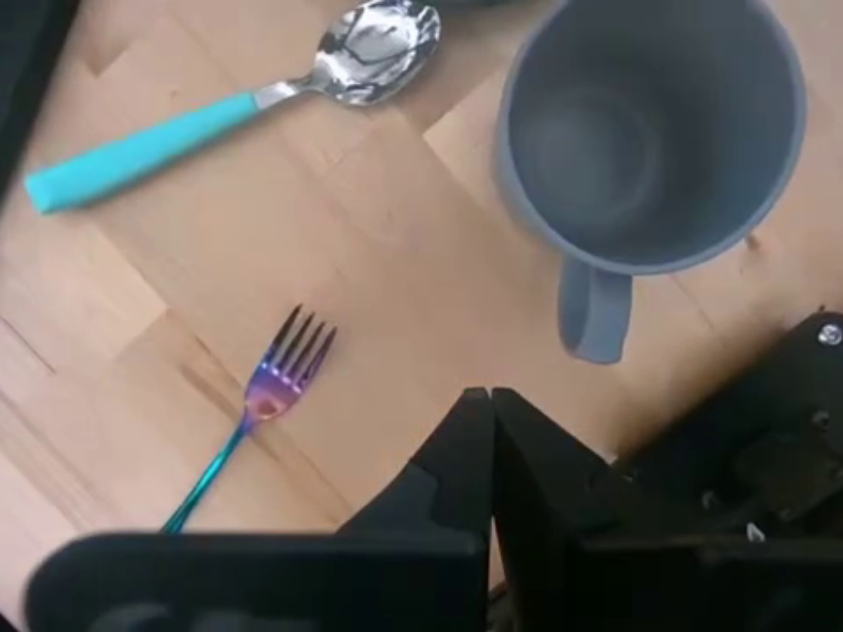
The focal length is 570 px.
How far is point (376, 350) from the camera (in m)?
0.253
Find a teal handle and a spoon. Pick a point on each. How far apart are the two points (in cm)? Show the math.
Teal handle: at (90, 176), depth ≈ 24.2 cm
Spoon: at (378, 44), depth ≈ 22.8 cm
Gap across the image ≈ 13.4 cm
Depth gap = 24.2 - 22.8 = 1.4 cm
Total distance = sqrt(gap across the image^2 + depth gap^2) = sqrt(13.4^2 + 1.4^2) = 13.5 cm
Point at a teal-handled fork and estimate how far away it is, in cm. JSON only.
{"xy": [288, 366], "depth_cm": 25.6}
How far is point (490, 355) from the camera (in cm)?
24.9
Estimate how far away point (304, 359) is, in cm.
25.6
